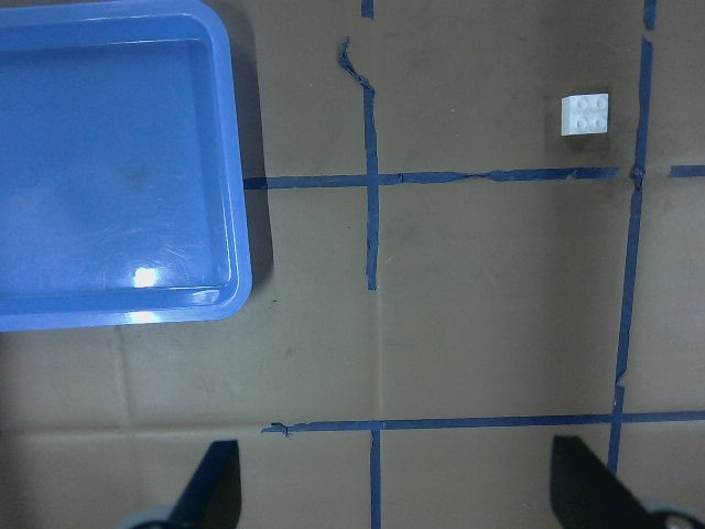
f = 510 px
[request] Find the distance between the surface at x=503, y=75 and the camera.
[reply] 17.3 in
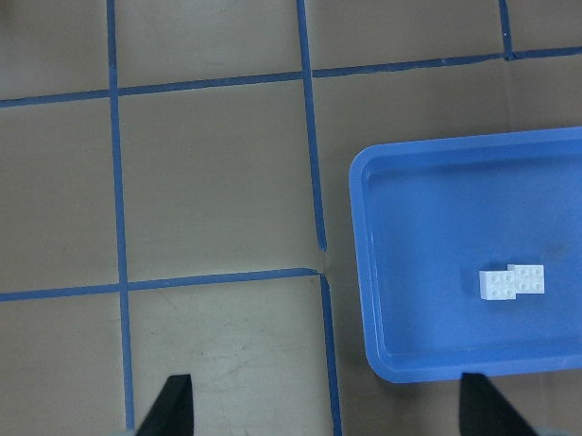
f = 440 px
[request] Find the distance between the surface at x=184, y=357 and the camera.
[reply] 20.4 in
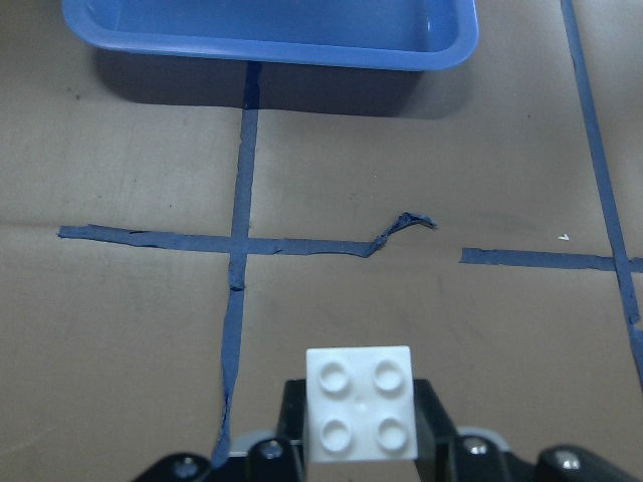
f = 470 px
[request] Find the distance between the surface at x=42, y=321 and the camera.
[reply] 9.8 in
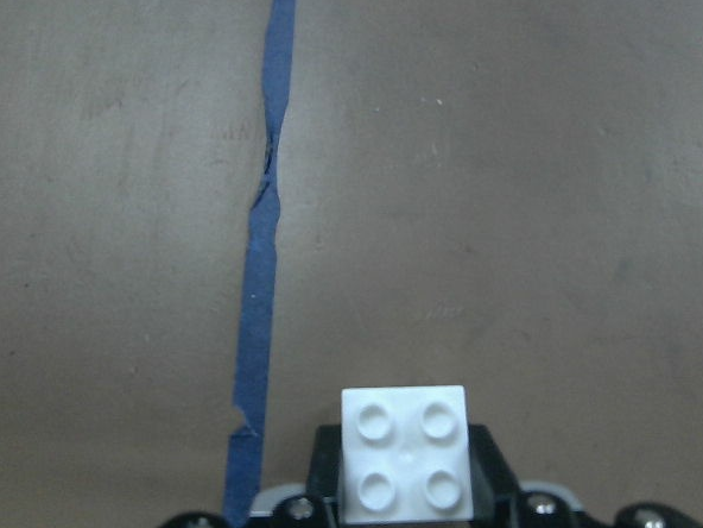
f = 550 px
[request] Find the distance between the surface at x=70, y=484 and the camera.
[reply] 6.2 in
